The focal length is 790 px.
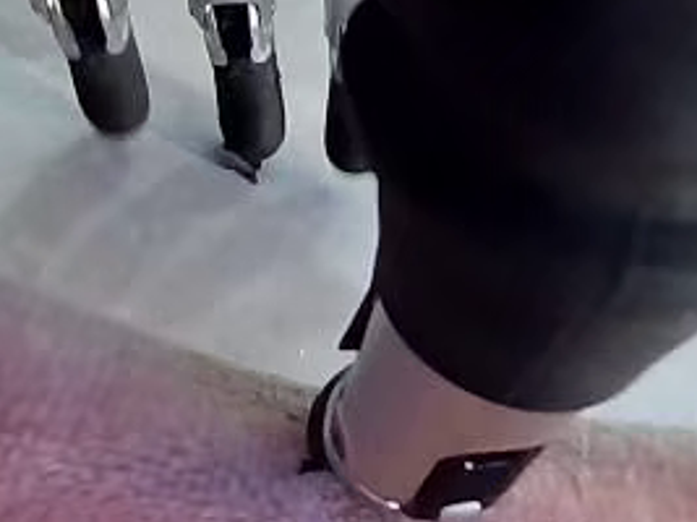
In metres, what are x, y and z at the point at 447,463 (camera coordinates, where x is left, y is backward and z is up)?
(-0.013, -0.102, -0.026)

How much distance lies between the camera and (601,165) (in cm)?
6.4

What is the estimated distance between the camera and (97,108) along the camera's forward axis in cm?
16.8

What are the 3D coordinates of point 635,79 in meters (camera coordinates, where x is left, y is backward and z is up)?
(-0.021, -0.059, 0.013)

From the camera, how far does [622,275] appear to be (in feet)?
0.23

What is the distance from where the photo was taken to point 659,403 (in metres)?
0.15

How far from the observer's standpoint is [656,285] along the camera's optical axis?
0.233 feet

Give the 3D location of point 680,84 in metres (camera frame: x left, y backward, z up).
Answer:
(-0.024, -0.059, 0.013)

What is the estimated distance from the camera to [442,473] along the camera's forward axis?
0.340 ft

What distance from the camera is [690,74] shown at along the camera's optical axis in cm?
5.9

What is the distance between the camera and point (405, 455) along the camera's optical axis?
104mm

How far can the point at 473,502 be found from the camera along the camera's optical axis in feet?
0.35
